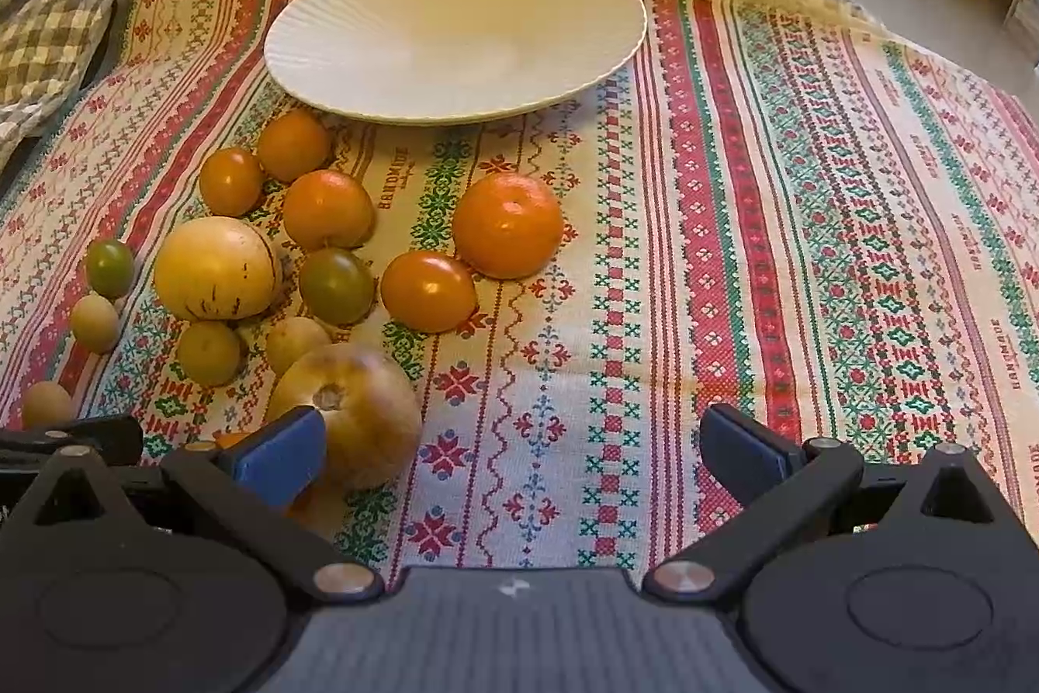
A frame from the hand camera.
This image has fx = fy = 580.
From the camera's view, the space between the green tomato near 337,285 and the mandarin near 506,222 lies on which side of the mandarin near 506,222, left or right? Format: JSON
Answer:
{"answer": "left"}
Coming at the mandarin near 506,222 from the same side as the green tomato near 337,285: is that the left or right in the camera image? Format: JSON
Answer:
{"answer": "left"}
